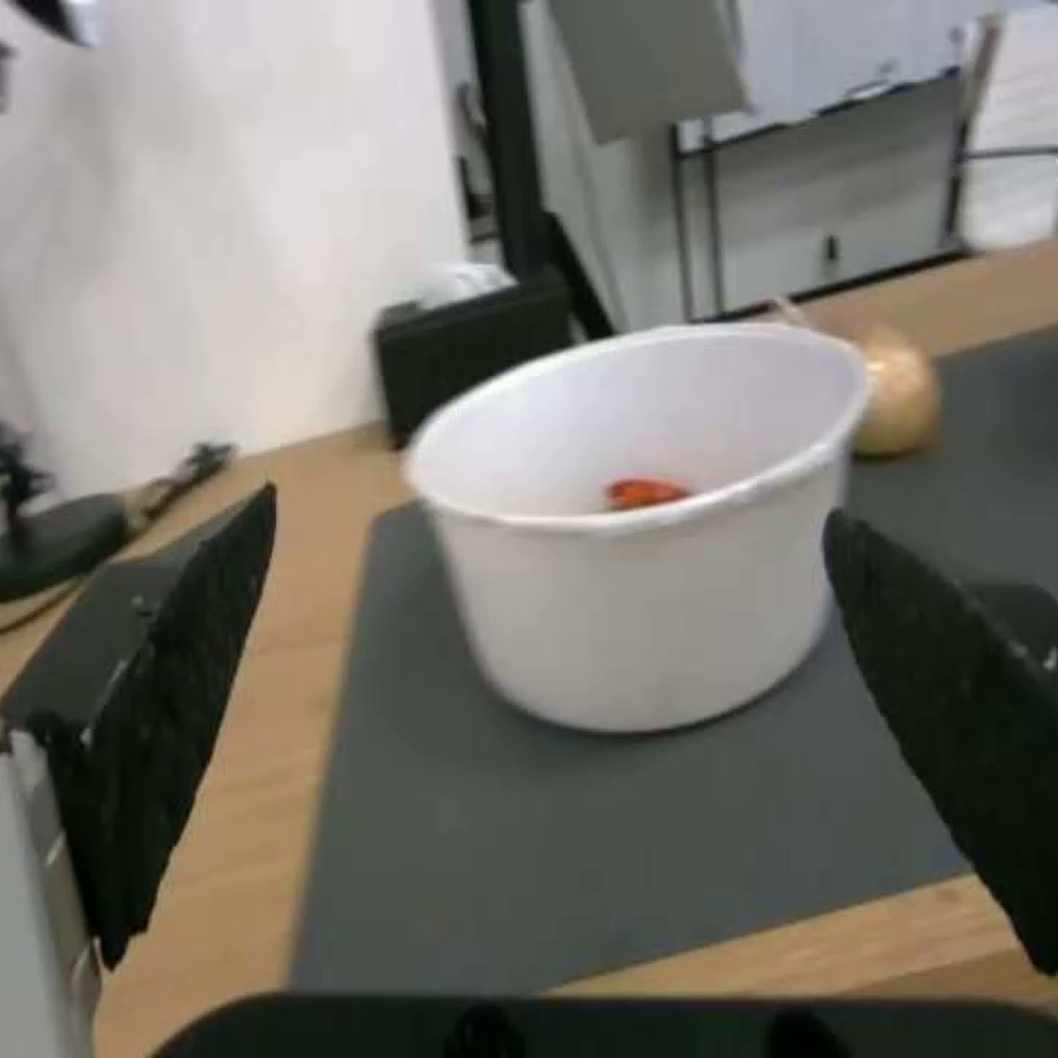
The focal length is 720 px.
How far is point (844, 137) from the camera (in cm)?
296.5
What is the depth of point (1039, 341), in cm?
57.8
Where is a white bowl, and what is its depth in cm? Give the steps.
Pixel: (651, 619)
Edge pixels: (454, 590), (845, 471)
Span in the image = sqrt((845 - 454)**2 + (590 - 471)**2) = 409 px
Physical span ~ 17.6 cm
Distance = focal length * physical span / span in the image = 720 * 17.6 / 409 = 31.0 cm
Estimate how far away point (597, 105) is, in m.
2.038
